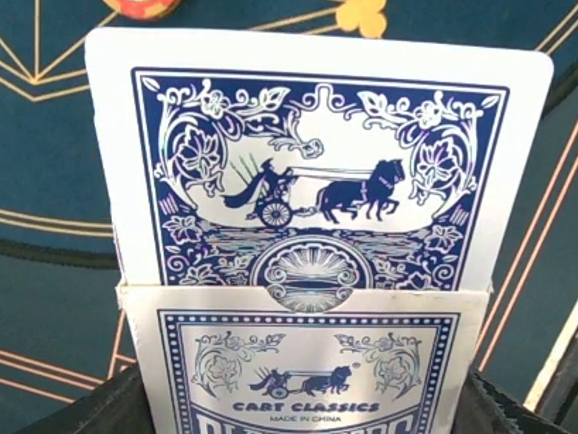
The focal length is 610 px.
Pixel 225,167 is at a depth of 9 centimeters.
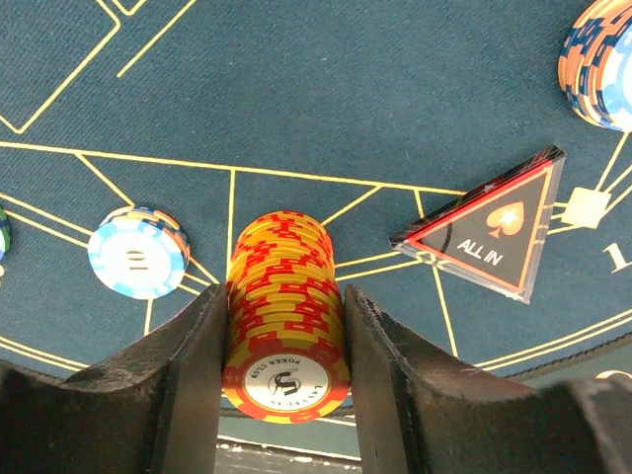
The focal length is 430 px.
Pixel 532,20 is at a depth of 14 centimeters.
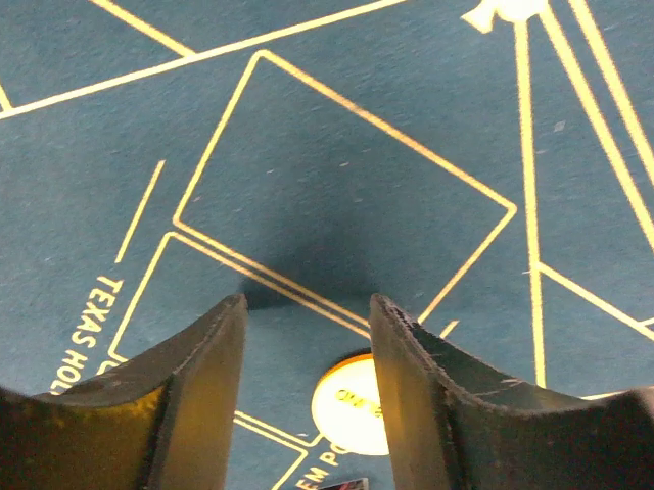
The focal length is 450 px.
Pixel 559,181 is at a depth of 13 centimeters.
